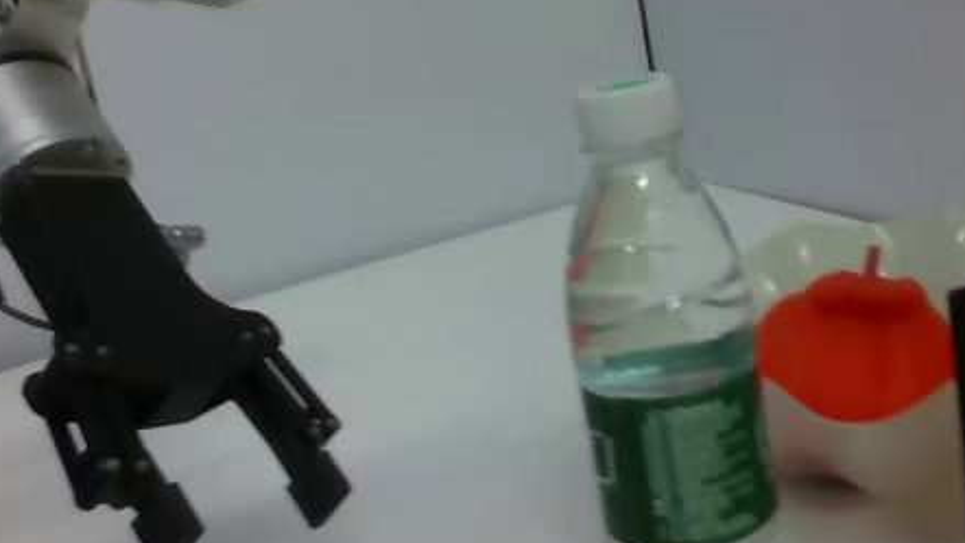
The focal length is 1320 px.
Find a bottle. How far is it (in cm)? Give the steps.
Pixel: (656, 284)
Opposite edges: (577, 365), (752, 337)
Span in the image = √((752 − 577)² + (365 − 337)²) = 177 px
Actual span ≈ 5.6 cm
Distance = focal length × actual span / span in the image = 1320 × 5.6 / 177 = 41.8 cm
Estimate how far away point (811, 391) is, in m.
0.485
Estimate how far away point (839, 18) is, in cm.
80.0
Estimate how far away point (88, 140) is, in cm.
46.6
